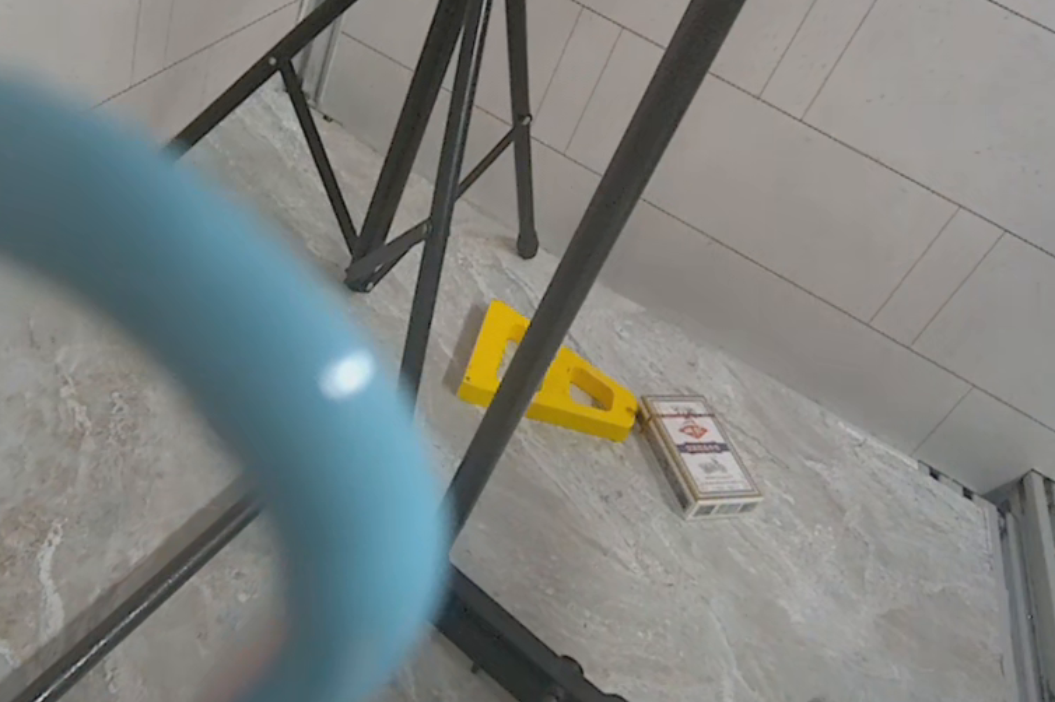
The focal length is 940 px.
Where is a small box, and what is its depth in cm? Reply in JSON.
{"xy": [717, 487], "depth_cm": 64.6}
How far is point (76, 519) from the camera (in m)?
0.49
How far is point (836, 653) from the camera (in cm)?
59.8
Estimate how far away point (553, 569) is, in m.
0.57
